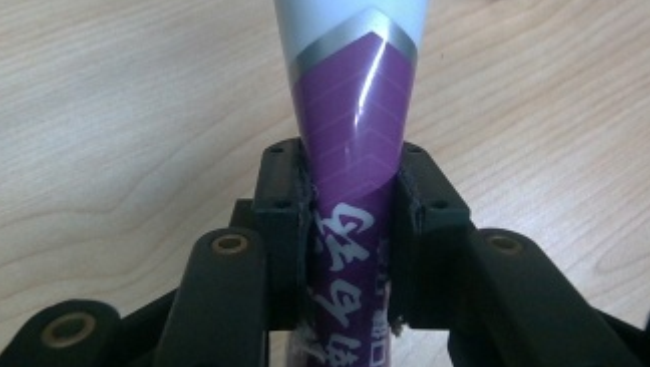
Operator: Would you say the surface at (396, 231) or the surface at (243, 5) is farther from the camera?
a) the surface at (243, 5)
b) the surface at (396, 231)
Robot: a) the surface at (243, 5)
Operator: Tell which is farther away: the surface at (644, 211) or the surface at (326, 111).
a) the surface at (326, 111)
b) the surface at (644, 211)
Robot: b) the surface at (644, 211)
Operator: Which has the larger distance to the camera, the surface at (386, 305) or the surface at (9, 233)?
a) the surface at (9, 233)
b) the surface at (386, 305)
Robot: a) the surface at (9, 233)
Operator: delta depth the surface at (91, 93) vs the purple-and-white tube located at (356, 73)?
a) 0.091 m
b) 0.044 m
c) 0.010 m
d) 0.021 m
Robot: a) 0.091 m
